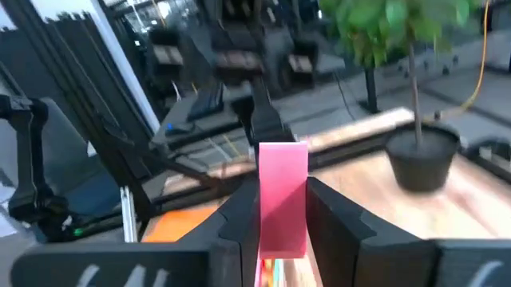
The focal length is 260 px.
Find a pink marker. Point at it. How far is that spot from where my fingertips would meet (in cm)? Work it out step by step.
Where the fingertips would meet: pixel (285, 187), depth ≈ 10.9 cm
Pink marker: pixel (283, 155), depth ≈ 10.1 cm
Ahead = object depth - fingertip depth = 10.1 - 10.9 = -0.8 cm
Right of the fingertips ≈ -0.2 cm
Down from the fingertips ≈ -1.4 cm
Straight-line distance = sqrt(ahead^2 + right^2 + down^2) = sqrt((-0.8)^2 + (-0.2)^2 + (-1.4)^2) = 1.6 cm
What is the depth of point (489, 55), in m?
3.075
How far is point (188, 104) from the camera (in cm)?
130.1
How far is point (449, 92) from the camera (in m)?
2.664
